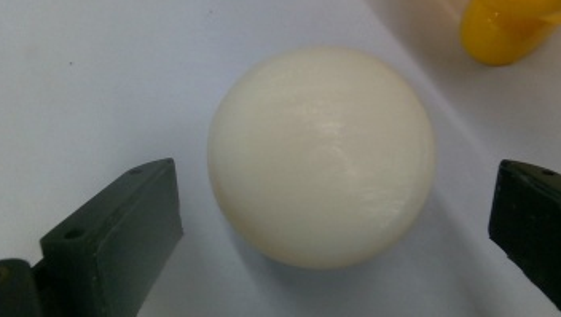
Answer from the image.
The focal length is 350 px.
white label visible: false
